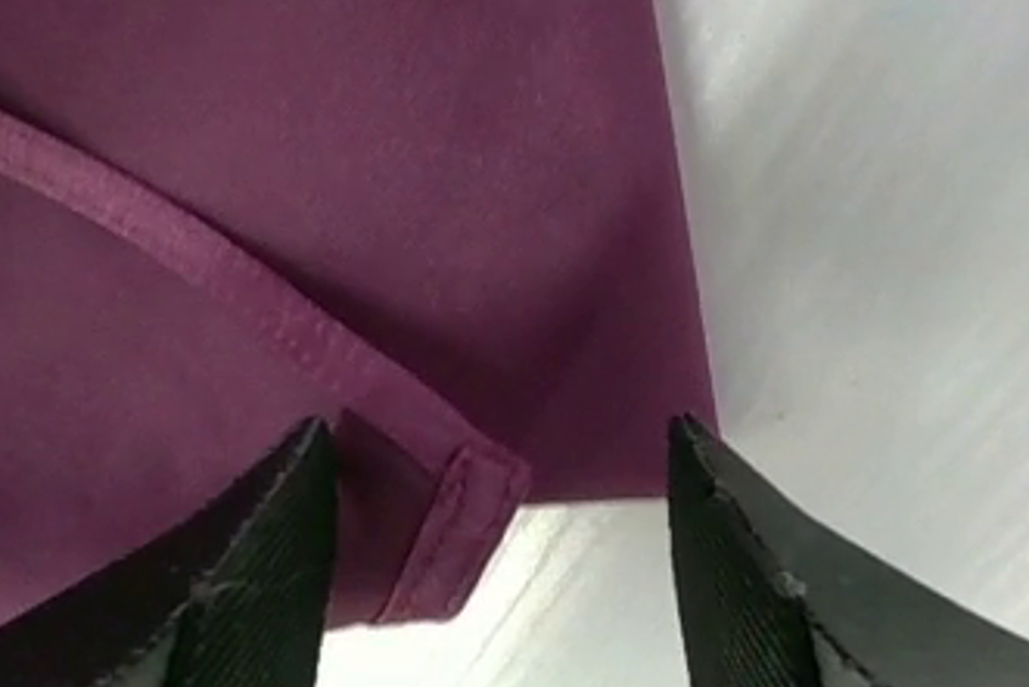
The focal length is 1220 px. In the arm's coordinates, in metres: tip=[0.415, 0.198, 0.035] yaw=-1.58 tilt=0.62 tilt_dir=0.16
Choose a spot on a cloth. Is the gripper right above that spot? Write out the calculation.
Cloth: pixel (91, 54)
Where the gripper would land: (511, 367)
Offset right in the picture ≈ -0.058 m
Offset up in the picture ≈ 0.042 m
Picture right, in the arm's axes = (cos(yaw), sin(yaw)) = (cos(-1.58), sin(-1.58)) = (-0.009, -1.000)
Picture up, in the arm's axes = (-sin(yaw), cos(yaw)) = (1.000, -0.009)
Move = offset right * picture right + offset up * picture up = -0.058 * (-0.009, -1.000) + 0.042 * (1.000, -0.009) = (0.043, 0.058) m
Goal = tip + move = (0.415, 0.198) + (0.043, 0.058) = (0.458, 0.256) m
Length of the move = sqrt(0.043^2 + 0.058^2) = 0.072 m
Lined up (within 0.02 m)? 0.072 >= 0.02, so no
